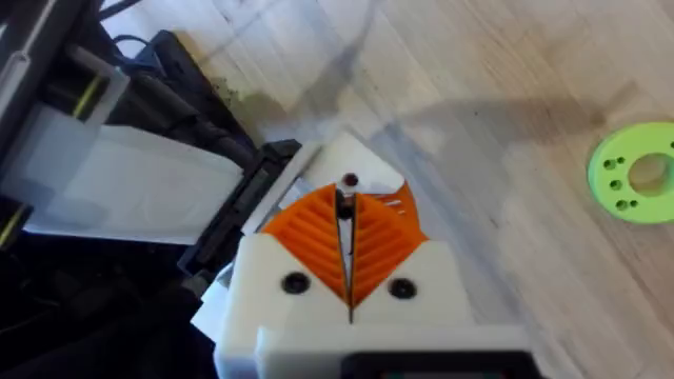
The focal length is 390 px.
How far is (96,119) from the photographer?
0.490 feet

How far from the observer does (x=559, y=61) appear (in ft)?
1.138

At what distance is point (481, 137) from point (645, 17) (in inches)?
6.37

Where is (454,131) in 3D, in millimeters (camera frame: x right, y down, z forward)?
(111, -52, 380)

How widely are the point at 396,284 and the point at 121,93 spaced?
12.9cm

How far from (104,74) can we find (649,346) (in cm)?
49.1

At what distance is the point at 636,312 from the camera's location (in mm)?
370

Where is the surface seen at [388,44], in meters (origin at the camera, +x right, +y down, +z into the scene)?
(0.046, -0.138, 0.380)

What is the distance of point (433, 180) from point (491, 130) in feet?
0.241

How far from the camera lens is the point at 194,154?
0.199 metres

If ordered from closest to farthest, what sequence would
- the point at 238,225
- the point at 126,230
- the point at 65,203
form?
the point at 65,203
the point at 126,230
the point at 238,225

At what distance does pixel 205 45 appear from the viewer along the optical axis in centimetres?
42.8

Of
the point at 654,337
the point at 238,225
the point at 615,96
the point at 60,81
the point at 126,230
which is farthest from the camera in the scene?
the point at 654,337

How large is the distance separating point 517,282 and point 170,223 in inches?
13.30

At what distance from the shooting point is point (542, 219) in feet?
1.231

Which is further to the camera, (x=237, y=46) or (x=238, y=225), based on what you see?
(x=237, y=46)

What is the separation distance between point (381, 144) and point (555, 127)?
163mm

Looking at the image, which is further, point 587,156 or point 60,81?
point 587,156

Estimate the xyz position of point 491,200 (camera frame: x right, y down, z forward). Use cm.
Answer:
(14.9, 1.6, 38.3)

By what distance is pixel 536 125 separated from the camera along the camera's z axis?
0.361 m

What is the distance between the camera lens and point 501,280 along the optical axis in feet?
1.299

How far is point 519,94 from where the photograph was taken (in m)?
0.360
